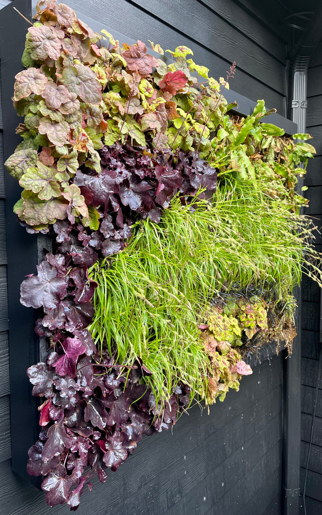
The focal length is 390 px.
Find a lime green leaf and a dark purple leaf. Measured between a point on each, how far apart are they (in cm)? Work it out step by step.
Lime green leaf: at (44, 209), depth ~ 73.5 cm
Dark purple leaf: at (43, 288), depth ~ 73.3 cm
Gap in the image plane ~ 15.0 cm
Depth gap = 73.5 - 73.3 = 0.2 cm
Distance = sqrt(gap in the image plane**2 + depth gap**2) = sqrt(15.0**2 + 0.2**2) = 15.0 cm
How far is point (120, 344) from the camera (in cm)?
85.4
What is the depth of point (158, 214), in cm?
97.0
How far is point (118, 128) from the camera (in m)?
0.882
